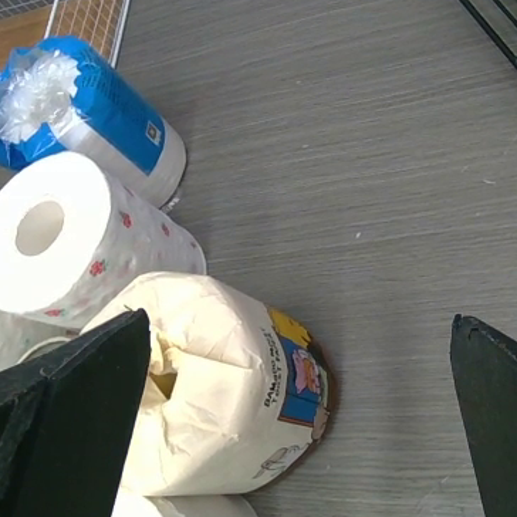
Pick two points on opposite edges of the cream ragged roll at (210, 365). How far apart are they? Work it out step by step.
Physical size ~ 12.9 cm
Edges: (188, 274), (242, 492)
Size in the image = sqrt((242 - 188)**2 + (492 - 274)**2) = 225 px
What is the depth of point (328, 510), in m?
0.34
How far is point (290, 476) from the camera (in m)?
0.35
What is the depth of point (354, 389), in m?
0.36
